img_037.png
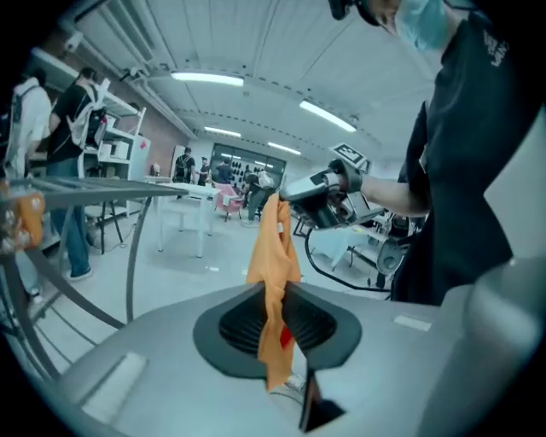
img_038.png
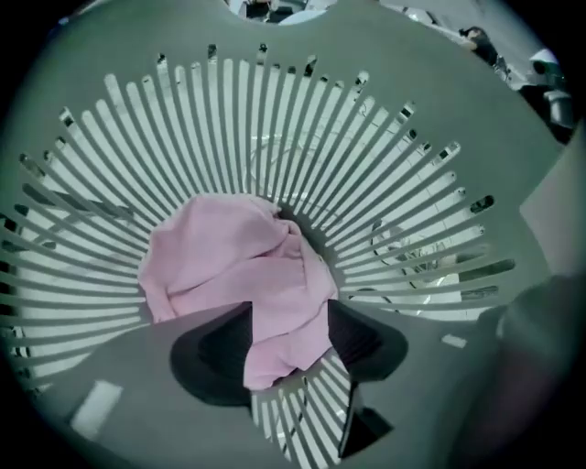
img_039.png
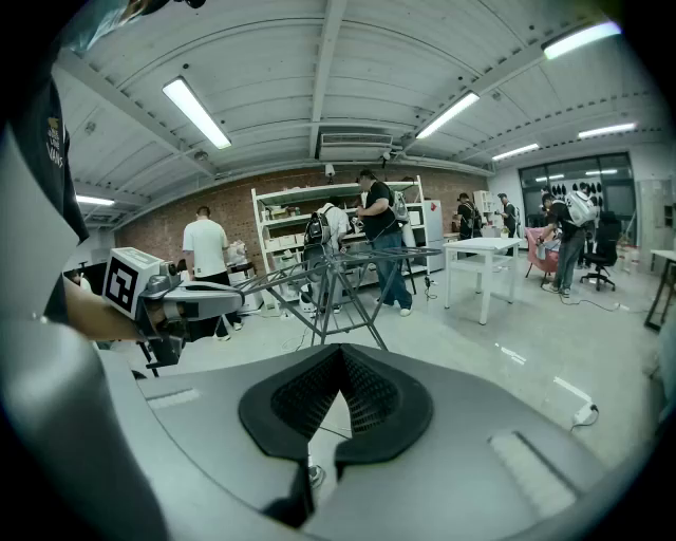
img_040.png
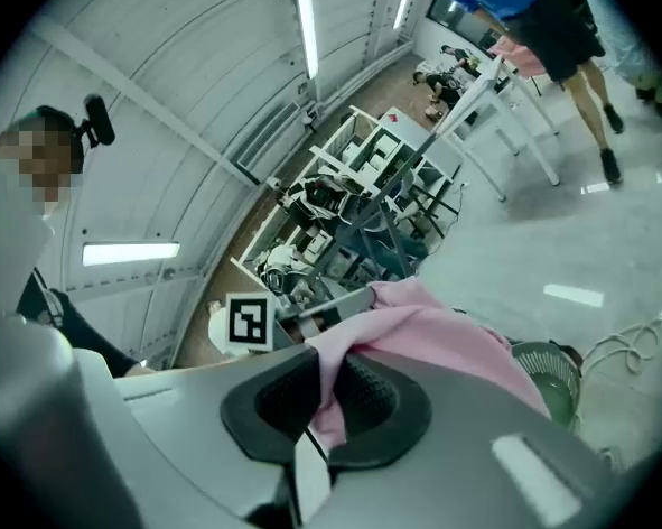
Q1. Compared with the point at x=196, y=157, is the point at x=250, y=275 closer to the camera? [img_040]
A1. No

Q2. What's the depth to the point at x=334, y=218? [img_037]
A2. 0.24m

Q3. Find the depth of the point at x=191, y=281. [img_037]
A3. 1.01m

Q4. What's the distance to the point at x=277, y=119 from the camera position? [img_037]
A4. 3.00m

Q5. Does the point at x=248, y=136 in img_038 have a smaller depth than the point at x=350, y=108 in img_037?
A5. Yes

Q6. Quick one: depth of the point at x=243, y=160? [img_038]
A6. 0.30m

